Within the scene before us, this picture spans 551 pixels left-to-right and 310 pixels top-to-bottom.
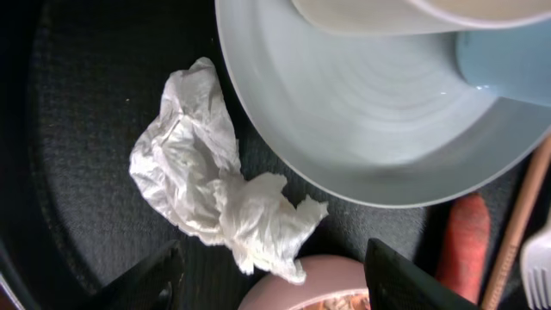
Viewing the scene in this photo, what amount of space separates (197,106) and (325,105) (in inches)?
2.50

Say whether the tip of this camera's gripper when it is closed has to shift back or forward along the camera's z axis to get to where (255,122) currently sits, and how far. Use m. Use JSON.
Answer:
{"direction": "forward", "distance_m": 0.027}

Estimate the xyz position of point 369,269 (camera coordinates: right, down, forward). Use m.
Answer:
(0.031, 0.038, 0.092)

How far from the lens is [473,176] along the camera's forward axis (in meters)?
0.153

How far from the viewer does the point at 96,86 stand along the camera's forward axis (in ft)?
0.415

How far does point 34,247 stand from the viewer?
0.433ft

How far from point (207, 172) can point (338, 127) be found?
71mm

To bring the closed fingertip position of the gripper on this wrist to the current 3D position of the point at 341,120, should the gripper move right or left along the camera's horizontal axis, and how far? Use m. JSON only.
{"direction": "right", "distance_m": 0.035}

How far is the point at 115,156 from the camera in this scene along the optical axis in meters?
0.135

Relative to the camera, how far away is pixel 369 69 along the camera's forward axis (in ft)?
0.468

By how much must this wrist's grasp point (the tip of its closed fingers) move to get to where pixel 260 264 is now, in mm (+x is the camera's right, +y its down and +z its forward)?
(-6, 12, 21)

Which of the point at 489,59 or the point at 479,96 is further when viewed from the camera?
the point at 479,96

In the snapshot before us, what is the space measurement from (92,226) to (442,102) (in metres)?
0.197

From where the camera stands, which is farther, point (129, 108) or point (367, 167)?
point (367, 167)

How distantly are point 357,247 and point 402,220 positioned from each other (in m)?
0.032

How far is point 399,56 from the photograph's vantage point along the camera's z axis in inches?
5.64

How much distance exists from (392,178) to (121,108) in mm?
143

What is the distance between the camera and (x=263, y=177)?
0.114 m

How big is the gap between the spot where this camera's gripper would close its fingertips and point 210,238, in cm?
4.6

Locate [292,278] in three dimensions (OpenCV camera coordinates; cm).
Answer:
(0.6, 5.0, 11.3)

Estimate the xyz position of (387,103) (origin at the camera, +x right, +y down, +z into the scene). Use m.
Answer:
(0.060, -0.028, 0.149)

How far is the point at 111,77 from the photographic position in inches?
4.99

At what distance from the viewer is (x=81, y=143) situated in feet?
0.430

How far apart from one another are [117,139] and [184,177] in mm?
39
